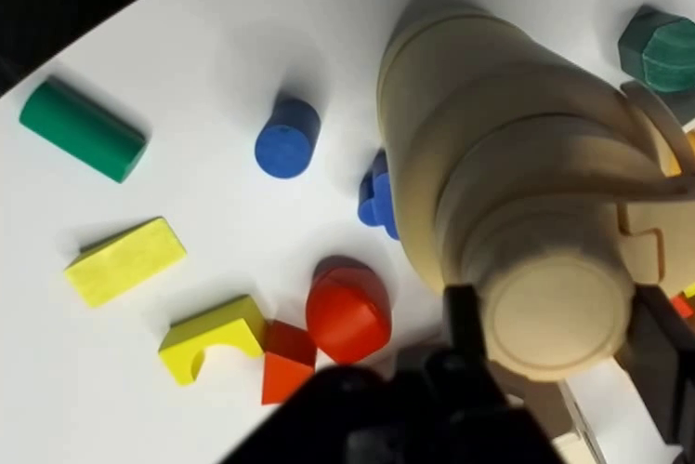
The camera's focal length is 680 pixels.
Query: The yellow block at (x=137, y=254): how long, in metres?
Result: It's 0.071 metres long.
